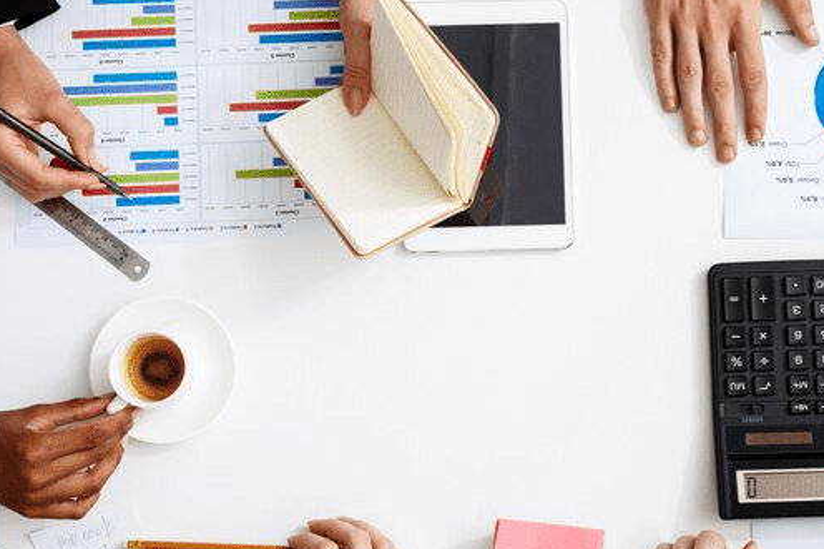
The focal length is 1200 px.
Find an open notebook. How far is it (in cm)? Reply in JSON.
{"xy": [394, 137], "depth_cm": 91.7}
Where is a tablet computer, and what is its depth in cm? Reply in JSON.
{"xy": [525, 123], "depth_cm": 94.1}
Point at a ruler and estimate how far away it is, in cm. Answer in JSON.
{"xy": [50, 205], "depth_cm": 94.2}
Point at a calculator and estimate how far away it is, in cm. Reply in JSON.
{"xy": [811, 386], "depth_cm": 93.5}
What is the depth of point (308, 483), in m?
0.94
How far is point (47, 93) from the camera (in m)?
0.93
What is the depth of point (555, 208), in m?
0.94
